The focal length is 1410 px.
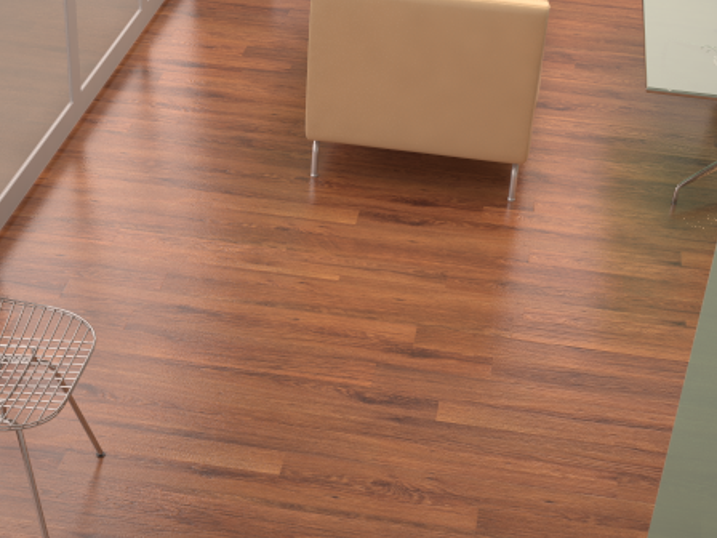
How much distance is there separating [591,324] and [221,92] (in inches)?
86.0

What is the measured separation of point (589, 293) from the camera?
5.00 meters

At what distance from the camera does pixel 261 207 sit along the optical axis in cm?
539

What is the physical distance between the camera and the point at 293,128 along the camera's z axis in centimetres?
596

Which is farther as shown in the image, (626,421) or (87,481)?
(626,421)

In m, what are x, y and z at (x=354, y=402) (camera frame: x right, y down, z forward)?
(-0.01, 0.42, 4.39)

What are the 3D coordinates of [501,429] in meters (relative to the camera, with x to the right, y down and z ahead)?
(0.44, 0.49, 4.32)

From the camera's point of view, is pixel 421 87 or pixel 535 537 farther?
pixel 421 87

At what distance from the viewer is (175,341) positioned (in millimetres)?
4611

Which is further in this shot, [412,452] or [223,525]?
[412,452]

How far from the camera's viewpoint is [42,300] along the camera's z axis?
477 centimetres

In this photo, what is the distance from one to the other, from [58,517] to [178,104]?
262cm

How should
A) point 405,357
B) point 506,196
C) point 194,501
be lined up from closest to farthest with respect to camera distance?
point 194,501 < point 405,357 < point 506,196

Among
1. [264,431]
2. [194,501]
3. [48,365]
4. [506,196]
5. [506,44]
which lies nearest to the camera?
[48,365]

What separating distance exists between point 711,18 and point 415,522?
279 centimetres

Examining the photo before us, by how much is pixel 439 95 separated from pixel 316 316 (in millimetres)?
1081

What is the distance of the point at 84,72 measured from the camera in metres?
5.89

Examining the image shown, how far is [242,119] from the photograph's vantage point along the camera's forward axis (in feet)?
19.7

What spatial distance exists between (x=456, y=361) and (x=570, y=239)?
0.94m

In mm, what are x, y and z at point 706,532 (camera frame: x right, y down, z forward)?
(895, 678, 3617)

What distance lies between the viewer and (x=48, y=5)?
17.6 ft

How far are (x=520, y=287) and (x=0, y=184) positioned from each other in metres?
1.90

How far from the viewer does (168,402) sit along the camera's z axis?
4.34 meters
